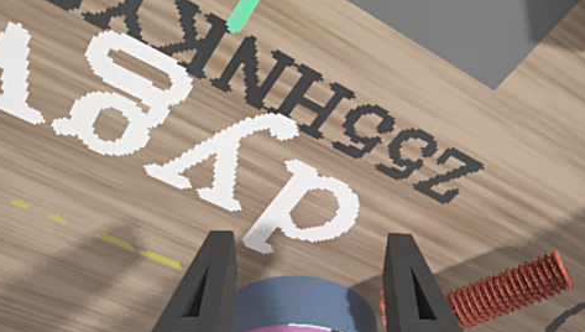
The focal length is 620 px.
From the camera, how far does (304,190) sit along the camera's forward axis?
0.142 m

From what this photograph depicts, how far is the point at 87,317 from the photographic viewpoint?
0.174 metres

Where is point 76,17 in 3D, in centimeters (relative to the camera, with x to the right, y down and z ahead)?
(-4.0, -2.8, 11.7)

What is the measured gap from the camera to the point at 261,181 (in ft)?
0.461

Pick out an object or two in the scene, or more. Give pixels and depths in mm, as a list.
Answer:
- bolt [507, 290]: 140 mm

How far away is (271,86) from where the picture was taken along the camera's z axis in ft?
0.408

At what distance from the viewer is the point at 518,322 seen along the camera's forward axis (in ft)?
0.558

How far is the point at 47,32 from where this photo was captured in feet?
0.390

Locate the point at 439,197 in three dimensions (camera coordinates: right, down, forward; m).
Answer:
(0.034, 0.007, 0.142)

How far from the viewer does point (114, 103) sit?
0.128 metres

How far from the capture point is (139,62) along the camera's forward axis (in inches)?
4.81
